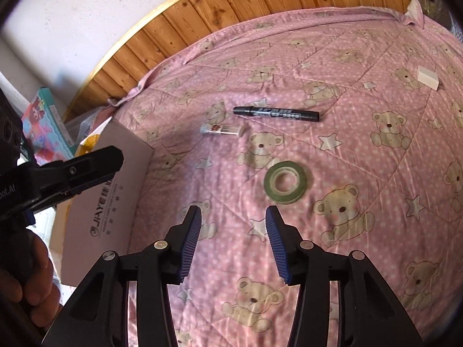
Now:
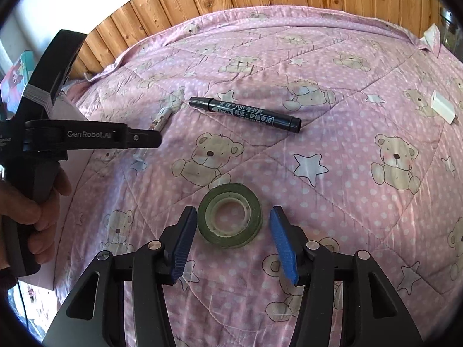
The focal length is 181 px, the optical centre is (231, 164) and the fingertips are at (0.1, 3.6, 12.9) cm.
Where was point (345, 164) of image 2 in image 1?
[352, 137]
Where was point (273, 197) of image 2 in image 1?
[310, 165]
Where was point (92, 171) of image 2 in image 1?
[155, 179]
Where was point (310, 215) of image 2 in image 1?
[336, 172]
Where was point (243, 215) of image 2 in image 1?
[294, 179]
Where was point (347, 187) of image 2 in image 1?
[357, 151]
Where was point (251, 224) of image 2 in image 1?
[300, 184]
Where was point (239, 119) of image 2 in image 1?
[275, 119]
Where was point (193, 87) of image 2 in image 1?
[231, 99]
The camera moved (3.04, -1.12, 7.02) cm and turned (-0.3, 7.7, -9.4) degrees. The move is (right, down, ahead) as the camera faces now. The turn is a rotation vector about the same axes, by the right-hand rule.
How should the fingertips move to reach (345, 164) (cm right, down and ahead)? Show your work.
In image 1: (352, 137)
Lens distortion: too large to triangulate
Depth ≈ 12.3 cm
Right of the camera ≈ 9.0 cm
Down from the camera ≈ 0.0 cm
From the fingertips = (right, down, depth) - fingertips = (9.0, 0.0, 12.3) - (0.1, 3.6, 12.9) = (8.9, -3.6, -0.6) cm
If I closed now, would that point be between the fingertips? no
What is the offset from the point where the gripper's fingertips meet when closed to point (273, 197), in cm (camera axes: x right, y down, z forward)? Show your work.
In image 1: (310, 165)
Lens distortion: small
With the camera's turn undone = (310, 165) rotated by (0.3, -7.7, 9.4) degrees = (282, 174)
Disparity in y = 174 - 197 = -23 px
Pixels from centre = 174 - 164 = 10 px
Depth = (focal length * move down - pixels from centre * move ahead) / disparity = (181 * (-1.12) - 10 * 7.02) / (-23) = (-202.72 - 70.2) / (-23) = -272.92 / (-23) = 11.9 cm
Right of the camera = (x - centre x) * depth / focal length = (273 - 231) * 11.9 / 181 = 2.8 cm
Down from the camera = (y - centre y) * depth / focal length = (197 - 164) * 11.9 / 181 = 2.2 cm
From the fingertips = (right, down, depth) - fingertips = (2.8, 2.2, 11.9) - (0.1, 3.6, 12.9) = (2.7, -1.4, -1.0) cm
If I closed now, would that point be between the fingertips? maybe
